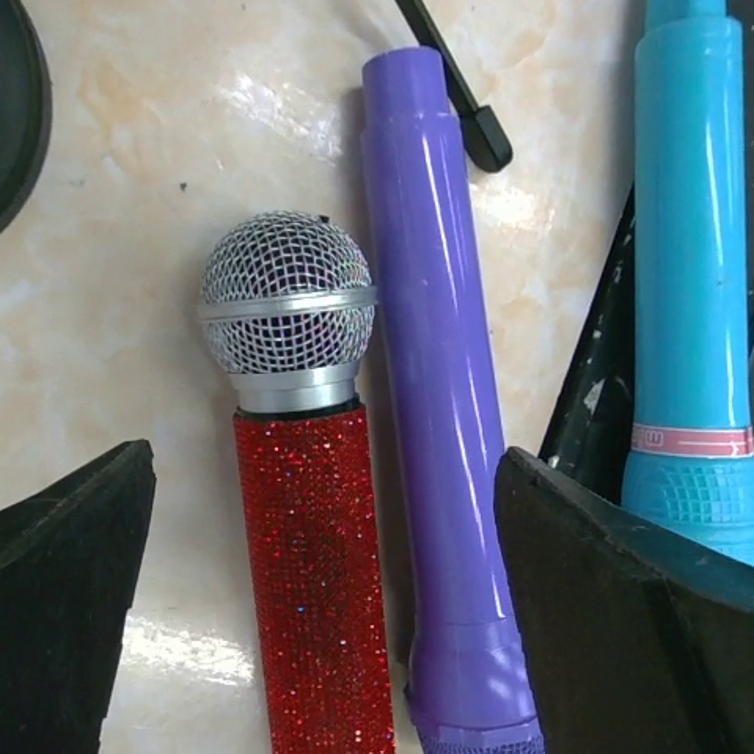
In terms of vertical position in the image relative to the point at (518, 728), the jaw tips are further up.
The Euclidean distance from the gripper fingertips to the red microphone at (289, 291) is 4.7 cm.
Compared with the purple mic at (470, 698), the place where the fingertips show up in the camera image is higher.
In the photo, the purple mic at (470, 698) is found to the right of the gripper.
